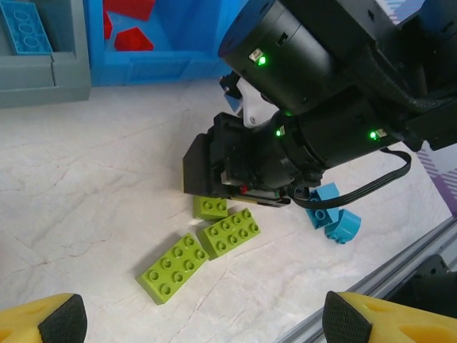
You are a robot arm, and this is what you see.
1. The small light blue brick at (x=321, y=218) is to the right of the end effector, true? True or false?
true
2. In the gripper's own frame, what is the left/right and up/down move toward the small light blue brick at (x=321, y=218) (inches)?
You'd move 6 in to the right and 5 in down.
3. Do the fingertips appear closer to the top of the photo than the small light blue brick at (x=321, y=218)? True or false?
False.
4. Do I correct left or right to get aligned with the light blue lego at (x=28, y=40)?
left
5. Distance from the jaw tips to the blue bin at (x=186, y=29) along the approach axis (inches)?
14 in more.
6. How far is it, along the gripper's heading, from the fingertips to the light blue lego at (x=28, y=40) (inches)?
10 in more.
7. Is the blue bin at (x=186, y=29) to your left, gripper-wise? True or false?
true
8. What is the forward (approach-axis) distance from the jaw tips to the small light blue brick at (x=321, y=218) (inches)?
About 11 in.
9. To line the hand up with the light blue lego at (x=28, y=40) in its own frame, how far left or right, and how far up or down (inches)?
The in-plane displacement from the gripper axis to the light blue lego at (x=28, y=40) amounts to 7 in to the left and 3 in up.
